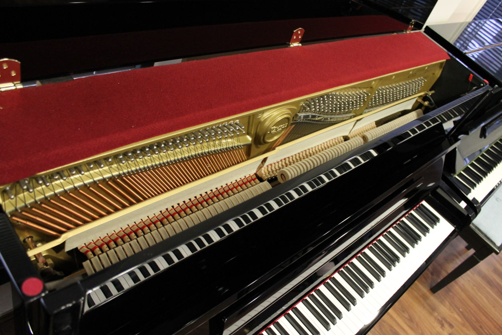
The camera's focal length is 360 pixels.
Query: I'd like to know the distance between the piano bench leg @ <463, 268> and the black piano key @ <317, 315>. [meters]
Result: ~0.774 m
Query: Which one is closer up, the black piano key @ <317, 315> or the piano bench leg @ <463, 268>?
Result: The black piano key sits closer.
